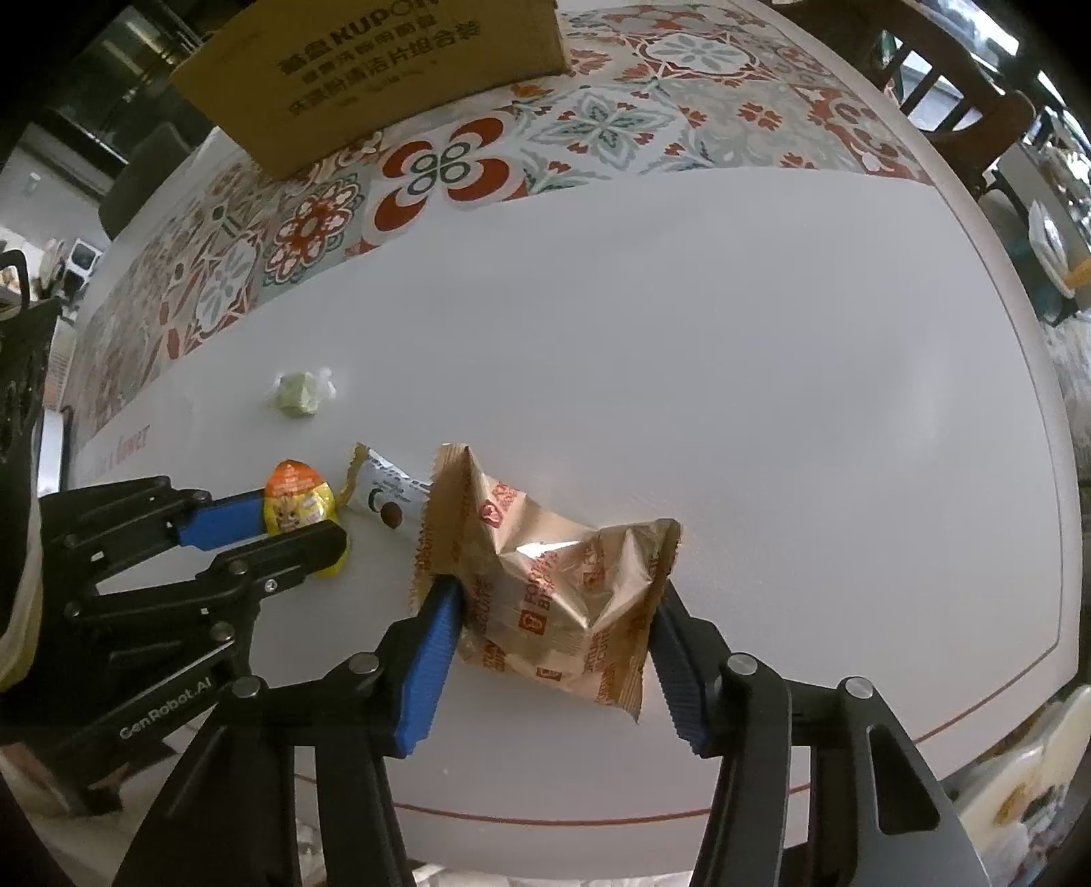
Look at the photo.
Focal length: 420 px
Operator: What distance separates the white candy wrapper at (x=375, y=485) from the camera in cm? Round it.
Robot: 14
